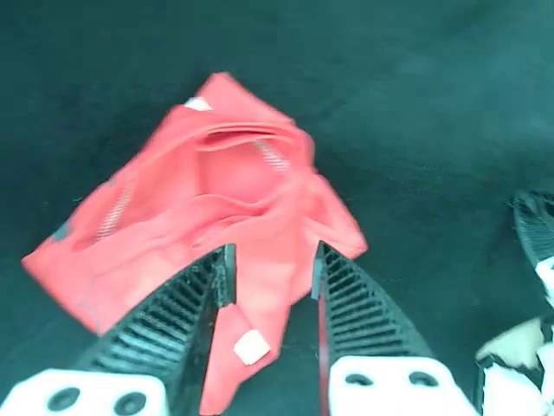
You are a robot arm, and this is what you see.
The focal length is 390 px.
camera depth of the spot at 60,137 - 0.22 meters.
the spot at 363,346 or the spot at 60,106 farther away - The spot at 60,106.
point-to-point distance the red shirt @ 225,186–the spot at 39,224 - 0.11 meters.
